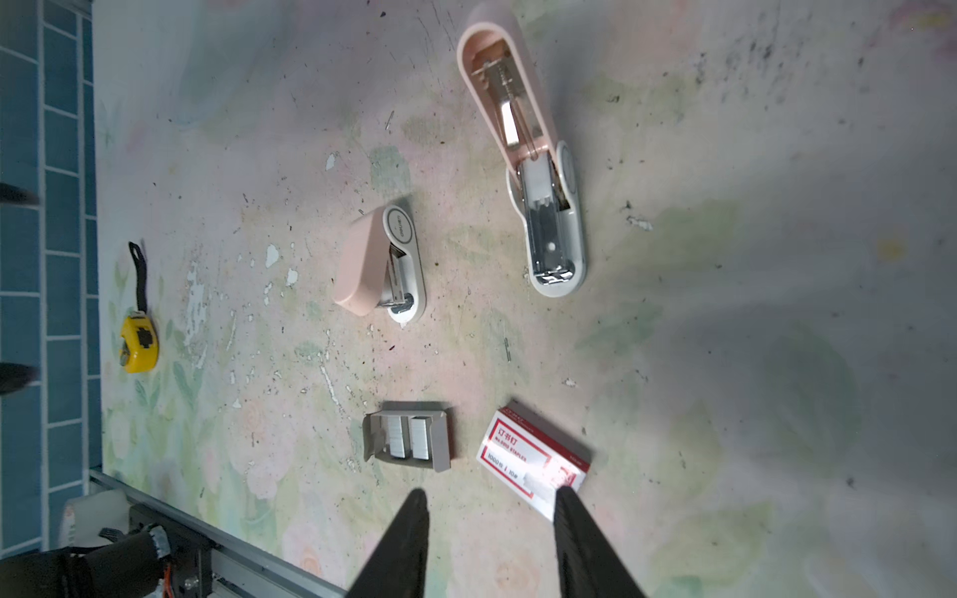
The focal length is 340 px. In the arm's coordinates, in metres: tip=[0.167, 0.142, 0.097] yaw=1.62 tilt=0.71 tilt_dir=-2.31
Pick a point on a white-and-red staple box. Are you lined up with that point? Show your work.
White-and-red staple box: at (534, 455)
Spot straight below the gripper: (573, 421)
Gap right in the image ~ -0.016 m
Gap up in the image ~ -0.014 m
Image right, in the arm's axes = (cos(yaw), sin(yaw)) = (cos(1.62), sin(1.62)) = (-0.049, 0.999)
Image up, in the arm's axes = (-sin(yaw), cos(yaw)) = (-0.999, -0.049)
Move = gap right * image right + gap up * image up = -0.016 * (-0.049, 0.999) + (-0.014) * (-0.999, -0.049) = (0.015, -0.015) m
New position = tip + move = (0.167, 0.142) + (0.015, -0.015) = (0.182, 0.127) m
Distance to move = sqrt(0.015**2 + (-0.015)**2) = 0.021 m
Lined up (within 0.02 m)? 0.021 >= 0.02, so no
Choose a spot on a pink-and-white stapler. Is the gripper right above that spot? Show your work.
Pink-and-white stapler: at (549, 228)
Spot straight below the gripper: (573, 421)
Gap right in the image ~ -0.005 m
Gap up in the image ~ 0.088 m
Image right, in the arm's axes = (cos(yaw), sin(yaw)) = (cos(1.62), sin(1.62)) = (-0.049, 0.999)
Image up, in the arm's axes = (-sin(yaw), cos(yaw)) = (-0.999, -0.049)
Move = gap right * image right + gap up * image up = -0.005 * (-0.049, 0.999) + 0.088 * (-0.999, -0.049) = (-0.088, -0.009) m
New position = tip + move = (0.167, 0.142) + (-0.088, -0.009) = (0.079, 0.133) m
Distance to move = sqrt((-0.088)**2 + (-0.009)**2) = 0.088 m
Lined up (within 0.02 m)? 0.088 >= 0.02, so no
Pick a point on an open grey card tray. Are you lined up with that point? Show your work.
Open grey card tray: at (441, 440)
Spot straight below the gripper: (573, 421)
Gap right in the image ~ -0.072 m
Gap up in the image ~ -0.016 m
Image right, in the arm's axes = (cos(yaw), sin(yaw)) = (cos(1.62), sin(1.62)) = (-0.049, 0.999)
Image up, in the arm's axes = (-sin(yaw), cos(yaw)) = (-0.999, -0.049)
Move = gap right * image right + gap up * image up = -0.072 * (-0.049, 0.999) + (-0.016) * (-0.999, -0.049) = (0.020, -0.071) m
New position = tip + move = (0.167, 0.142) + (0.020, -0.071) = (0.187, 0.071) m
Distance to move = sqrt(0.020**2 + (-0.071)**2) = 0.074 m
Lined up (within 0.02 m)? 0.074 >= 0.02, so no
